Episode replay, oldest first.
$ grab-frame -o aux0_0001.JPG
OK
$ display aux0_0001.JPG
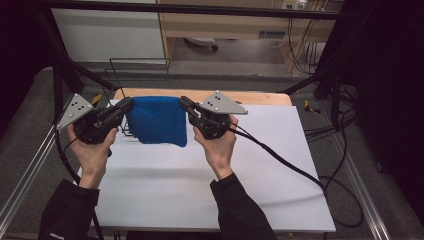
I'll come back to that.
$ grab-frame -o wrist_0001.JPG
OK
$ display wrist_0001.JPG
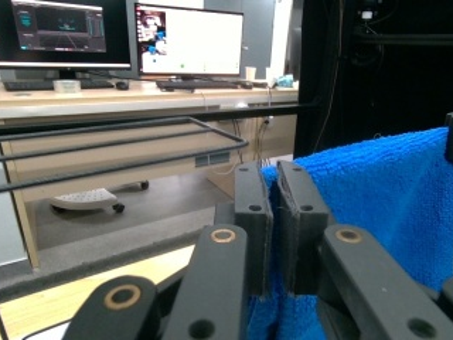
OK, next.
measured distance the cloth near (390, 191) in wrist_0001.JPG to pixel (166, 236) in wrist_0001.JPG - 1.60 metres
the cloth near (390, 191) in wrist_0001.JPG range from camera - 0.15 metres
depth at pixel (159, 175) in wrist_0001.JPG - 1.57 metres
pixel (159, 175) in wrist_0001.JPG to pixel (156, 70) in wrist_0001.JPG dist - 0.60 metres
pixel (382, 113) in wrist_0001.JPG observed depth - 1.45 metres
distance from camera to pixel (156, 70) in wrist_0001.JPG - 1.71 metres
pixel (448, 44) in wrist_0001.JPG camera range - 1.11 metres
